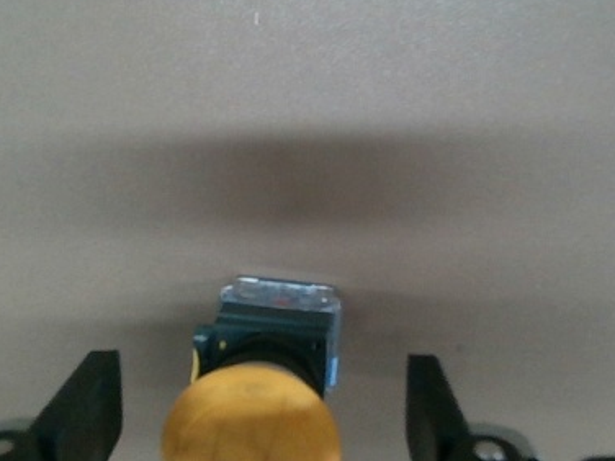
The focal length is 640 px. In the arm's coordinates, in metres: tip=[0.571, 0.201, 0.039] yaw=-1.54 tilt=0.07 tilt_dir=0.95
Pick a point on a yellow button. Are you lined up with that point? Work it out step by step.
Yellow button: at (251, 447)
Spot straight below the gripper: (268, 381)
Offset right in the image ≈ 0.000 m
Offset up in the image ≈ 0.000 m
Image right, in the arm's axes = (cos(yaw), sin(yaw)) = (cos(-1.54), sin(-1.54)) = (0.031, -1.000)
Image up, in the arm's axes = (-sin(yaw), cos(yaw)) = (1.000, 0.031)
Move = offset right · image right + offset up · image up = 0.000 · (0.031, -1.000) + 0.000 · (1.000, 0.031) = (0.000, 0.000) m
Target = tip + move = (0.571, 0.201) + (0.000, 0.000) = (0.571, 0.201) m
Length of the move = √(0.000² + 0.000²) = 0.000 m
Lined up (within 0.02 m)? 0.000 < 0.02, so yes
